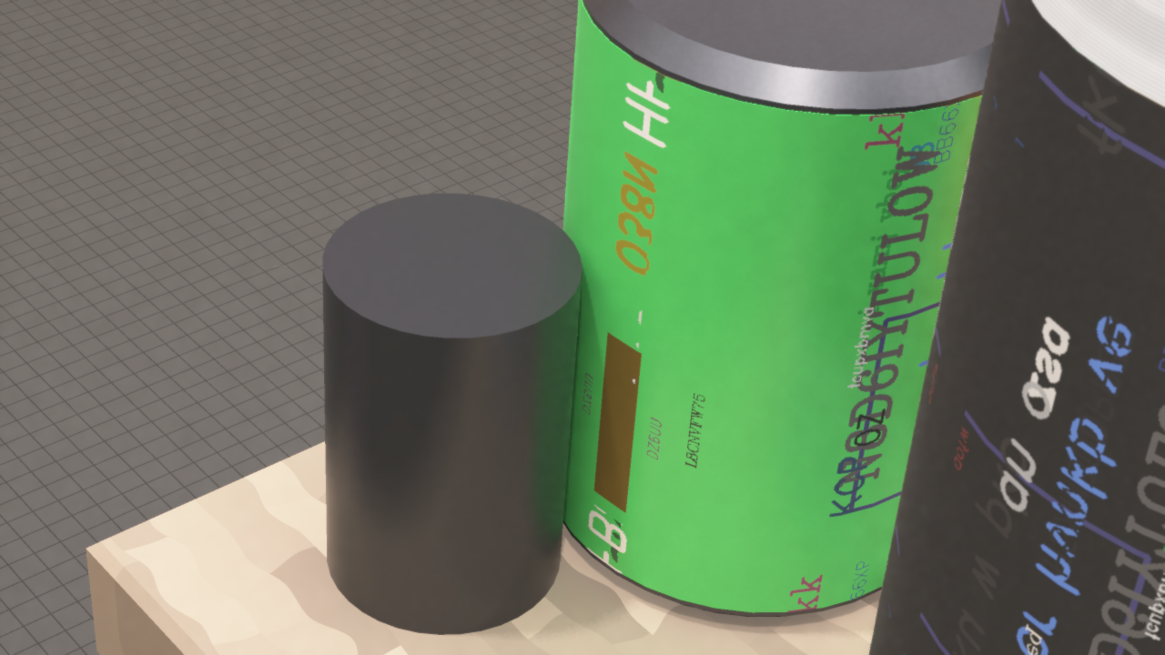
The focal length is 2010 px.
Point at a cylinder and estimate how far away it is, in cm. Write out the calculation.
Location: (448, 408)
Edges: (452, 193), (452, 634)
Span in pixels = 634 - 193 = 441 px
Real span ≈ 7.7 cm
Depth = focal length × real span / span in pixels = 2010 × 7.7 / 441 = 35.1 cm
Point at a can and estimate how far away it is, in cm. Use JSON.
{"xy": [759, 283], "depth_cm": 31.3}
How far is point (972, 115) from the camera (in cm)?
30.3
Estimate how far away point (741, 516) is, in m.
0.34
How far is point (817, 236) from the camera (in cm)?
30.7
